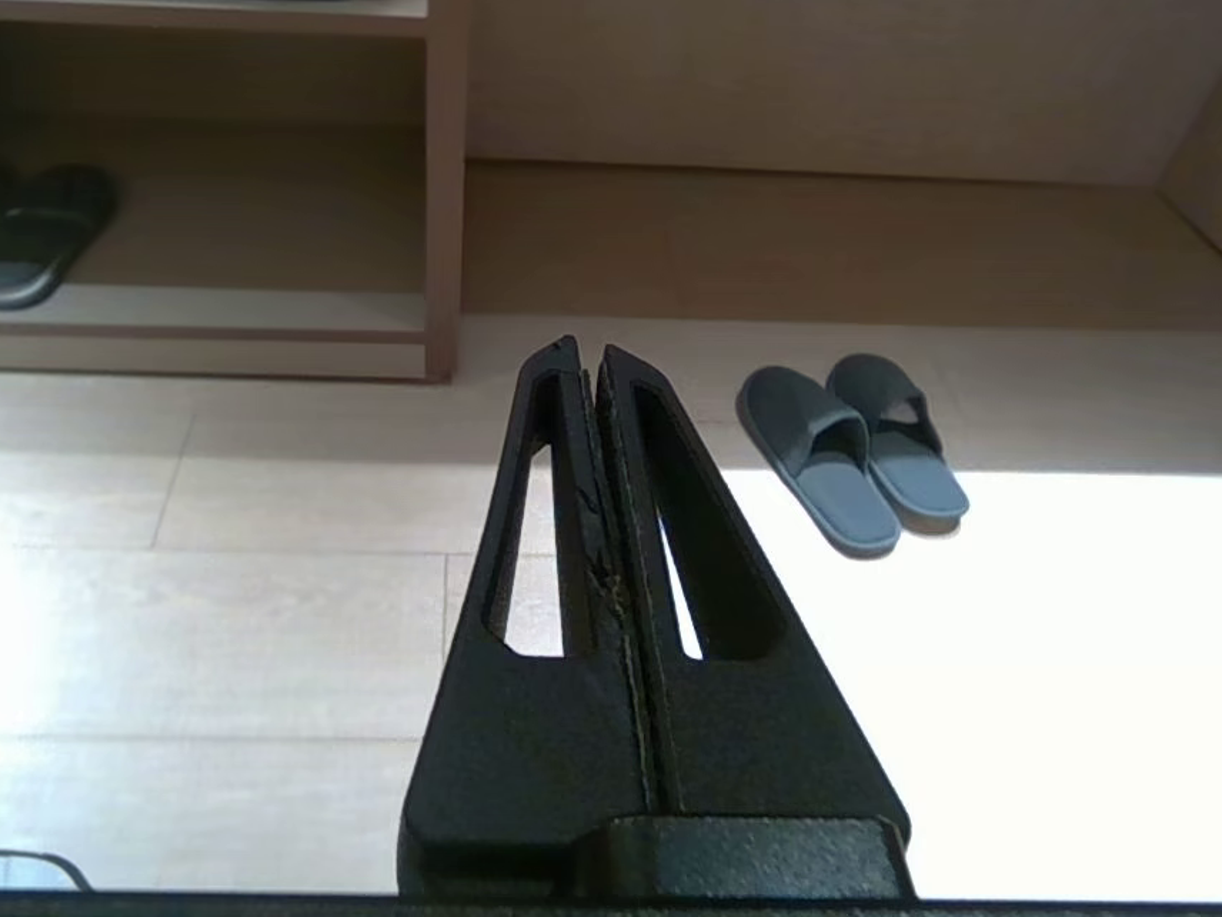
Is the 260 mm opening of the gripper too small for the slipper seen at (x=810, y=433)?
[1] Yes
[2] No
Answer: 2
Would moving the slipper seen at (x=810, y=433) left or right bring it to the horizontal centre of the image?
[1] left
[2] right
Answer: 1
